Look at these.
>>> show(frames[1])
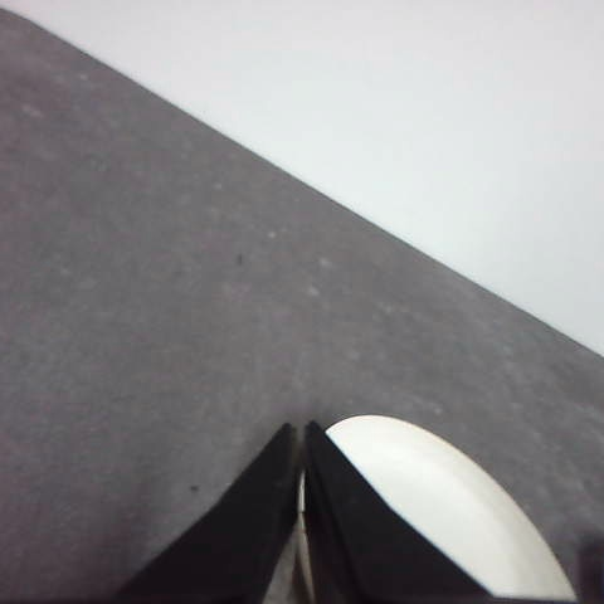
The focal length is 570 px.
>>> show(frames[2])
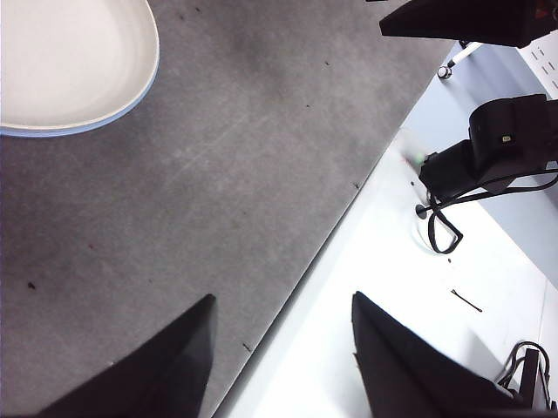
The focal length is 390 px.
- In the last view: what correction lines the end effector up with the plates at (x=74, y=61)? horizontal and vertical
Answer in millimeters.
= 160 to the left and 71 up
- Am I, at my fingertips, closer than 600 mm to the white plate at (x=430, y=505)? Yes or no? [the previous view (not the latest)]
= yes
